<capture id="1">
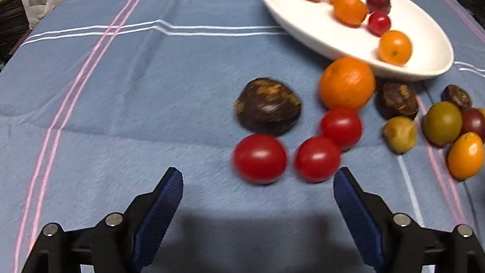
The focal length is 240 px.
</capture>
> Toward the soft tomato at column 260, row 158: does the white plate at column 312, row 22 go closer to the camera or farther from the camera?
closer
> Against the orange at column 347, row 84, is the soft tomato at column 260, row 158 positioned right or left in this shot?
left
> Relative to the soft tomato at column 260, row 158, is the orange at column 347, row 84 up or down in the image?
up
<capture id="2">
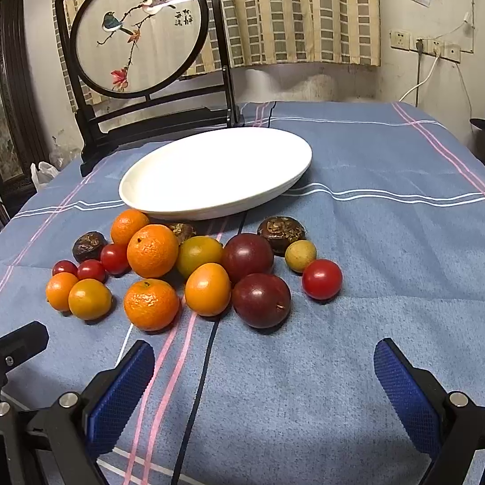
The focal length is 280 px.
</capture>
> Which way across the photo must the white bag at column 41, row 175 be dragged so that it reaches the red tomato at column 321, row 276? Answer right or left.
right
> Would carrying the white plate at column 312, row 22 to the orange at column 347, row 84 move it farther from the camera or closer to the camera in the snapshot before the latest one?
closer
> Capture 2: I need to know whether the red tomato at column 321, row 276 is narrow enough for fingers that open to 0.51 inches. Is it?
no
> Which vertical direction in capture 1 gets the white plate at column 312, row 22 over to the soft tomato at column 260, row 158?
down
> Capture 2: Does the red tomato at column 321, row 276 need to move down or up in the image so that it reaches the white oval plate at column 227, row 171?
up
